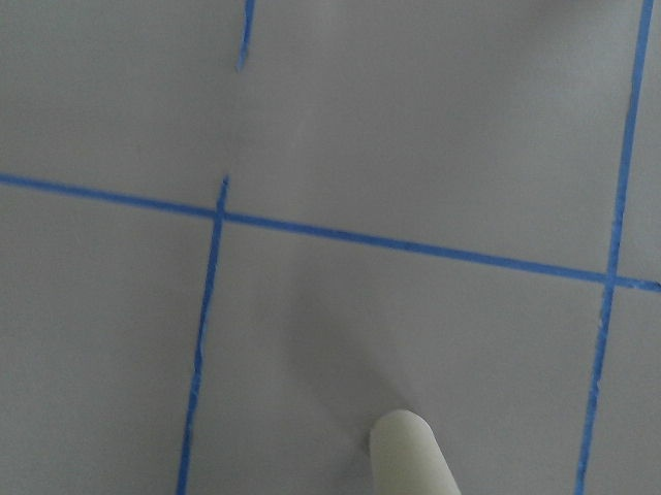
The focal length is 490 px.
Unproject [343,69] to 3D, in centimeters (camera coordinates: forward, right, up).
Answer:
(48.4, 1.3, 18.7)

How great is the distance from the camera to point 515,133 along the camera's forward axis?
0.477 m

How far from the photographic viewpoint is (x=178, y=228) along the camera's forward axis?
1.609 ft

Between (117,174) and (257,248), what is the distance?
6.36 inches

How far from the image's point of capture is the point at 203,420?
19.18 inches

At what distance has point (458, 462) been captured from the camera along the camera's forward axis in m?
0.478

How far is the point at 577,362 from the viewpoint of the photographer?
474mm

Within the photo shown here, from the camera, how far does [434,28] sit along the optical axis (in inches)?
18.82

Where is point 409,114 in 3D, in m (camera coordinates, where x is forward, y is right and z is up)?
(0.482, 0.079, 0.141)

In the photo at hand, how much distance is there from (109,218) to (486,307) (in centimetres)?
38.8

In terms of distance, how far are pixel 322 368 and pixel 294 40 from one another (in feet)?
1.075

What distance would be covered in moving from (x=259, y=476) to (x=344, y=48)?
17.11 inches

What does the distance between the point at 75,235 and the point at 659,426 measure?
60.9 cm

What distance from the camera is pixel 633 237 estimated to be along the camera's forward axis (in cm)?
47.1

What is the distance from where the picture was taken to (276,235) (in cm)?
48.6

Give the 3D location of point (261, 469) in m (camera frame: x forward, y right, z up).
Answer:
(0.485, -0.068, -0.213)

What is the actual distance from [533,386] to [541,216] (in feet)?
0.548

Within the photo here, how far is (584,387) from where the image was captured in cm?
47.4
